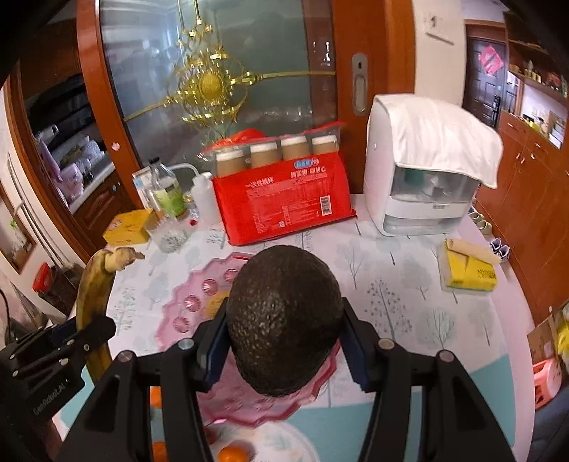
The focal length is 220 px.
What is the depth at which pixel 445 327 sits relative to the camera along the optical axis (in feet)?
0.955

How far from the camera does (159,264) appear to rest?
18.26 inches

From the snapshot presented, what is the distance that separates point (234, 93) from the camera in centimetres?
41.8

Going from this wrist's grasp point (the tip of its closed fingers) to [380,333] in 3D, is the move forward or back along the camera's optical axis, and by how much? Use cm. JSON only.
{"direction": "forward", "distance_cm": 18.4}

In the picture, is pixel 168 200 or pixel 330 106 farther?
pixel 168 200

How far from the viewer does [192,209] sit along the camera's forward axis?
55.4cm

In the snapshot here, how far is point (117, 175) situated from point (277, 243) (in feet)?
5.056

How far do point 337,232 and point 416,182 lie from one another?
206mm

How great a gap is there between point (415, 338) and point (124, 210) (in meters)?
1.830

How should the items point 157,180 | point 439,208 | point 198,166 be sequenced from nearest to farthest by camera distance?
point 439,208 < point 157,180 < point 198,166

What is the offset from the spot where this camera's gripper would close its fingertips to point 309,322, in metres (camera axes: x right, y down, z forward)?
(0.008, -0.006, -0.048)

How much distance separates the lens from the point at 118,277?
17.48 inches

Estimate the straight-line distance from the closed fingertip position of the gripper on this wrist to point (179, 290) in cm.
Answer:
27.2

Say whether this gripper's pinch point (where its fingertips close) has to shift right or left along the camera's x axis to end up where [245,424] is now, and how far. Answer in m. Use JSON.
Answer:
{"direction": "left", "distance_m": 0.047}

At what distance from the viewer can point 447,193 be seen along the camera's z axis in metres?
0.347

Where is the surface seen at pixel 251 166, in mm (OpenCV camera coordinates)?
(-65, -152, 401)

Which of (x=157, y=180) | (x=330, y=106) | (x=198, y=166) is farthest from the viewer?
(x=198, y=166)

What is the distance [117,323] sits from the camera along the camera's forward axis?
13.92 inches

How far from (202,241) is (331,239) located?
304mm

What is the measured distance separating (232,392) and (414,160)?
0.441m

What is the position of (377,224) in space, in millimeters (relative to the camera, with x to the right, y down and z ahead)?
(201, -44, 441)

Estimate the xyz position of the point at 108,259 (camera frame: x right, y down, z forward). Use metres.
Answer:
(-0.116, 0.010, 0.108)

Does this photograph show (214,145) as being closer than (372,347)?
No

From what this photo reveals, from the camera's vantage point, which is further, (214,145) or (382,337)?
(214,145)

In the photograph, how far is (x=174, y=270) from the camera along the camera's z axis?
0.446m

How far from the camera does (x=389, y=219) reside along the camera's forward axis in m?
0.412

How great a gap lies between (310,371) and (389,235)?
426mm
